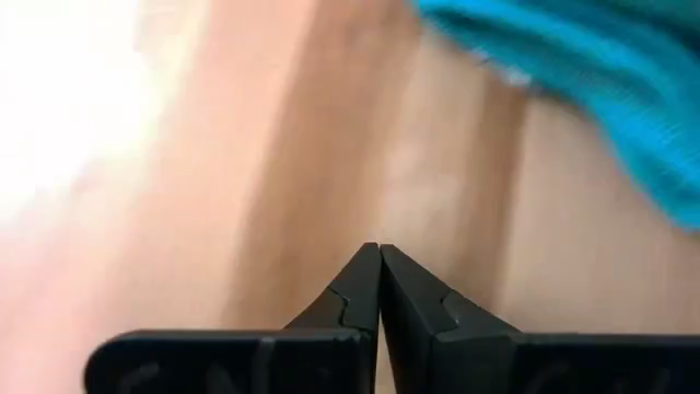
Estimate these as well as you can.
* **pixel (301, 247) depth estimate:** 12.3 cm.
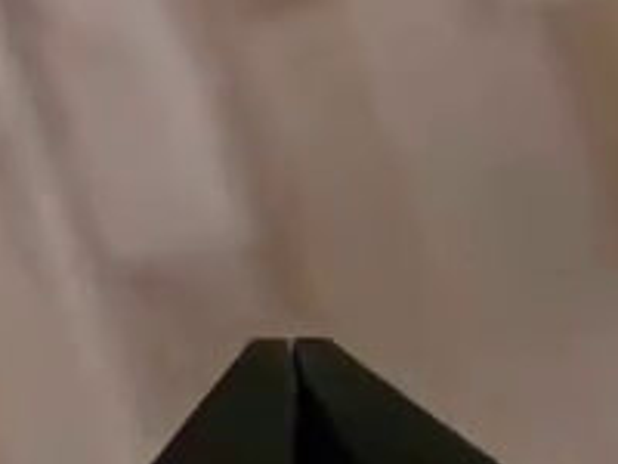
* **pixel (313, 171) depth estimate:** 26.4 cm.
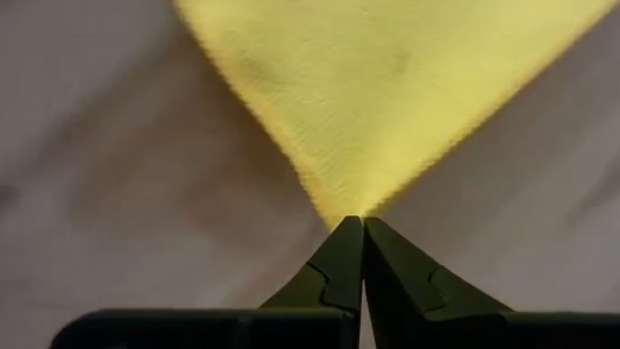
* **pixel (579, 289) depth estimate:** 21.7 cm.
